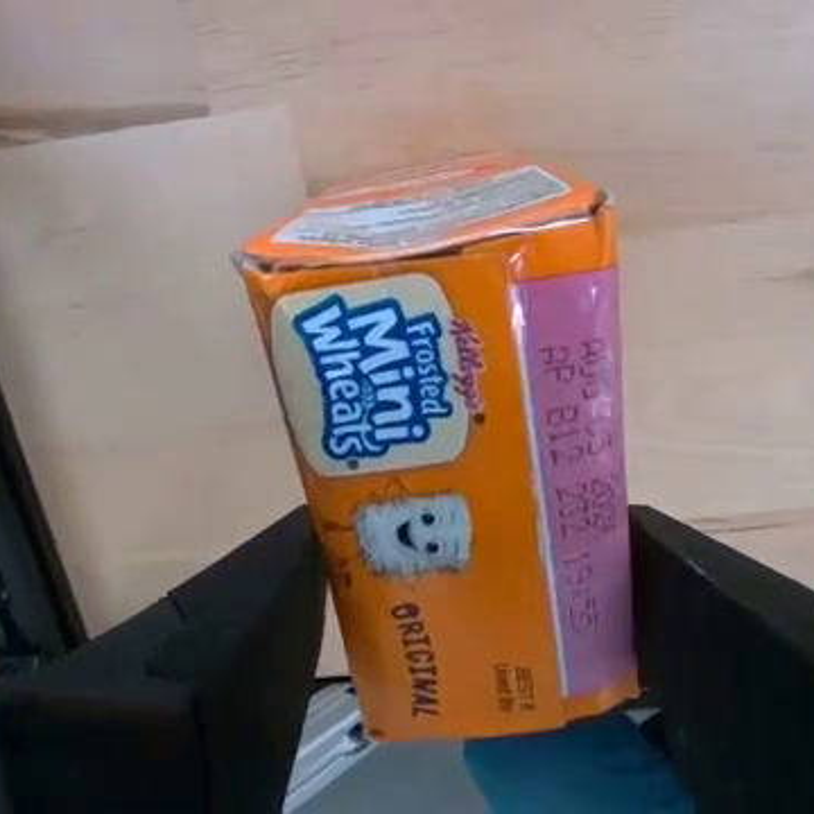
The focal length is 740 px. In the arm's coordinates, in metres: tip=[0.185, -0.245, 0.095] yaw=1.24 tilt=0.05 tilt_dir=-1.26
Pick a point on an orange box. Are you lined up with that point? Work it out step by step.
Orange box: pixel (446, 442)
Spot straight below the gripper: (484, 540)
Offset right in the image ≈ -0.005 m
Offset up in the image ≈ 0.025 m
Image right, in the arm's axes = (cos(yaw), sin(yaw)) = (cos(1.24), sin(1.24)) = (0.325, 0.946)
Image up, in the arm's axes = (-sin(yaw), cos(yaw)) = (-0.946, 0.325)
Move = offset right * image right + offset up * image up = -0.005 * (0.325, 0.946) + 0.025 * (-0.946, 0.325) = (-0.025, 0.003) m
New position = tip + move = (0.185, -0.245) + (-0.025, 0.003) = (0.160, -0.242) m
Length of the move = sqrt((-0.025)^2 + 0.003^2) = 0.025 m
Lined up (within 0.02 m)? 0.025 >= 0.02, so no
